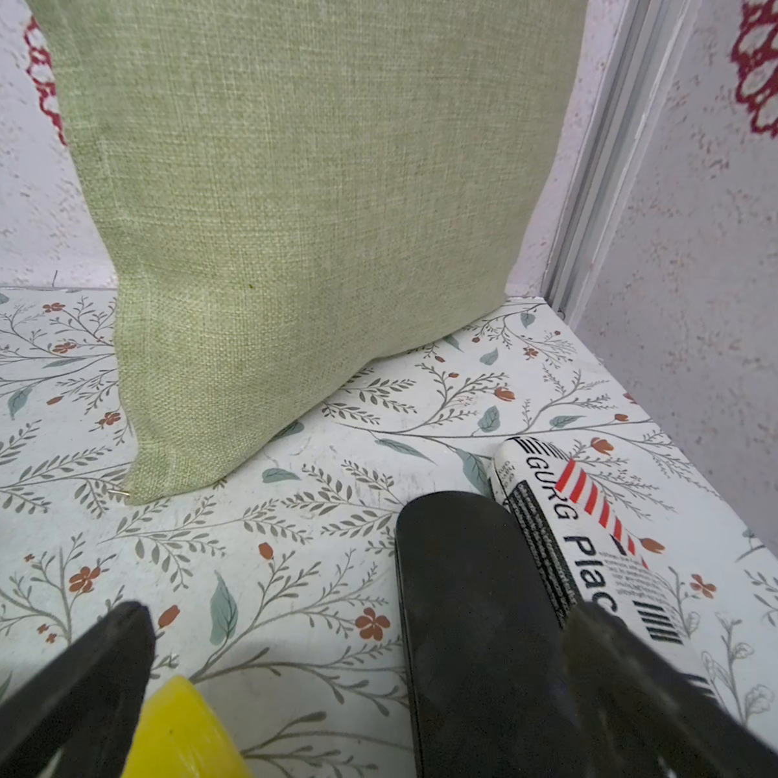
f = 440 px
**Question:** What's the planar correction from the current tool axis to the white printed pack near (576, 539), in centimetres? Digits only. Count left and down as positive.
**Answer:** [-10.2, 6.6]

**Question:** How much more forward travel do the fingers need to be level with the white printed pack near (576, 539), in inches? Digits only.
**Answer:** 3.6

